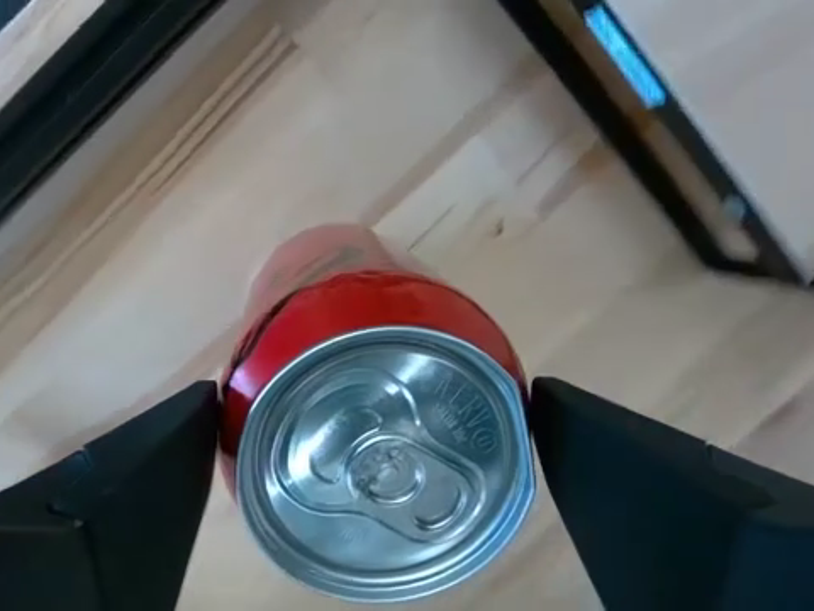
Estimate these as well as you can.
The red can at (x=375, y=443) is the target. How far do I shift sideways and vertically to align in millimeters? Format: JSON Positive means right and down. Answer: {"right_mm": -2, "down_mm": 1}
depth of the red can at (x=375, y=443)
Measure in millimeters. Format: JSON Answer: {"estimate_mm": 99}
